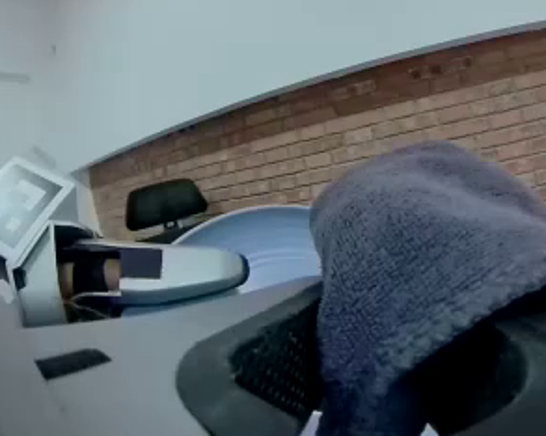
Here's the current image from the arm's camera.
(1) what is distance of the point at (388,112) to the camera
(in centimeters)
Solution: Maybe 94.0 centimeters.
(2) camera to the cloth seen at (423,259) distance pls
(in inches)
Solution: 2.6 inches from the camera.
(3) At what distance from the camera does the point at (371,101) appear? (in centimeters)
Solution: That's 96.2 centimeters.
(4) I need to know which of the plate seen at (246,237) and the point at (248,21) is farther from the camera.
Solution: the point at (248,21)
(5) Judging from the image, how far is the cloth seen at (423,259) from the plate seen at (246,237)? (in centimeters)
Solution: Looks like 19.0 centimeters.
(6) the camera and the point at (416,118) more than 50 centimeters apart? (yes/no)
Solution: yes
